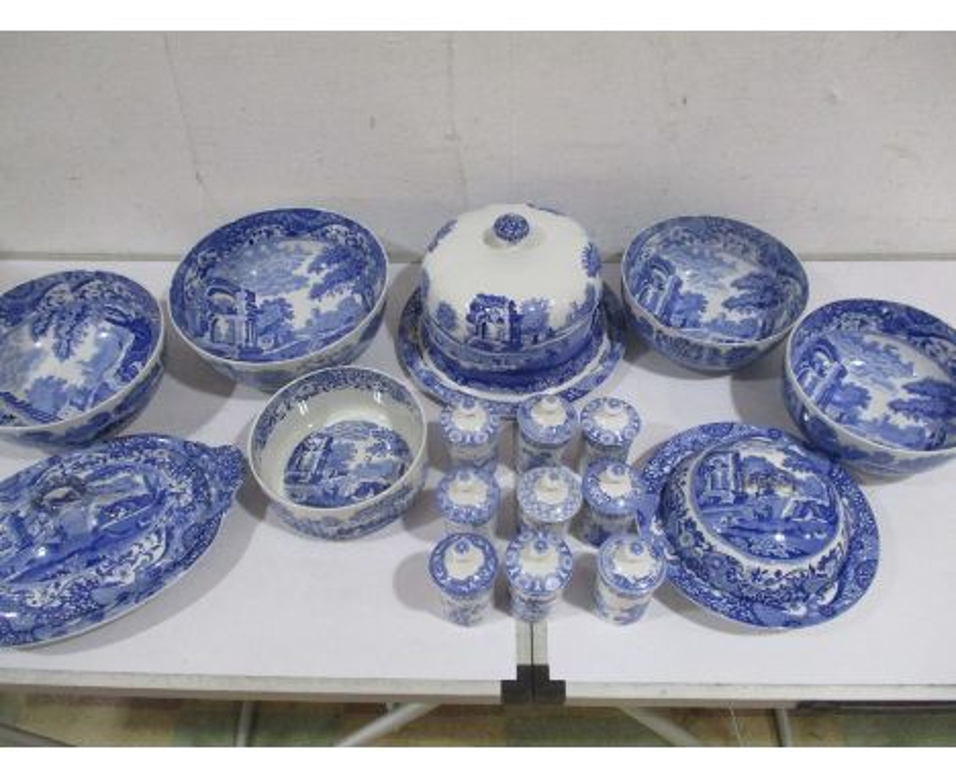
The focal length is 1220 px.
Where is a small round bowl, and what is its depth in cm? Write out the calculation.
Position in the image: (280, 295)
Endpoints: (172, 319), (385, 270)
Size in the image = √((385 − 172)² + (319 − 270)²) = 219 px
Actual size ≈ 23.9 cm
Distance from the camera = focal length × actual size / size in the image = 1220 × 23.9 / 219 = 133.1 cm
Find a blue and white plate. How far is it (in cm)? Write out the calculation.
Position in the image: (752, 607)
Endpoints: (646, 464), (861, 597)
Size in the image = √((861 − 646)² + (597 − 464)²) = 253 px
Actual size ≈ 23.1 cm
Distance from the camera = focal length × actual size / size in the image = 1220 × 23.1 / 253 = 111.4 cm
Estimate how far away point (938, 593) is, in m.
1.13
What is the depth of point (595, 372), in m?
1.26
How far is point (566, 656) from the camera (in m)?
1.09
